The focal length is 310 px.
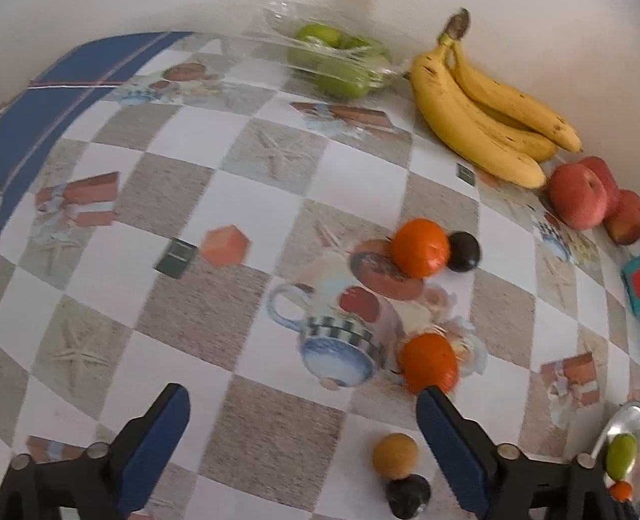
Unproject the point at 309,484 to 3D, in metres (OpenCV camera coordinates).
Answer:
(-0.004, 0.119, 0.133)

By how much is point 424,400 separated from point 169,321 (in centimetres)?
14.1

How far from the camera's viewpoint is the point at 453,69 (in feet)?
0.83

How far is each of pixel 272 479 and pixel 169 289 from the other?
4.91 inches

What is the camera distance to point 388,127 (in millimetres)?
265

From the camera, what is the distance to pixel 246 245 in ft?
0.62

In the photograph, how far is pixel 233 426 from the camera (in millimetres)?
141

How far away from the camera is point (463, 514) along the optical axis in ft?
0.43

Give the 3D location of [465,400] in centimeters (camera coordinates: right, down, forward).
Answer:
(9.5, 8.6, 16.6)

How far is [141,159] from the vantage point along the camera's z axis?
0.20 m

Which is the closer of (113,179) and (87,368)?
(87,368)

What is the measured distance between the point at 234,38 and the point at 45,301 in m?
0.27

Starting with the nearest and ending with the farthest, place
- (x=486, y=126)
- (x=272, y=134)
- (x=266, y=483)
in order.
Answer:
(x=266, y=483)
(x=272, y=134)
(x=486, y=126)

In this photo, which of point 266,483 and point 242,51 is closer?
point 266,483

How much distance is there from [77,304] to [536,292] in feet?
1.13

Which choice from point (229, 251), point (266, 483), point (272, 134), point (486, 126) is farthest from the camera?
point (486, 126)

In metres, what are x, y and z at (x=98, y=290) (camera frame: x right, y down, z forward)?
(-0.142, 0.015, 0.160)

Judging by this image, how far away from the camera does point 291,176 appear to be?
0.22 metres

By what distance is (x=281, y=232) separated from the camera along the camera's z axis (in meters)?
0.20

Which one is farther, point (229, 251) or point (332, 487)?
point (229, 251)

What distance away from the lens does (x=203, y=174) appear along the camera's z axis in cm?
20.6

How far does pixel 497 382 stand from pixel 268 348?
15.6cm

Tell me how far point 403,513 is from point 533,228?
25.9 cm
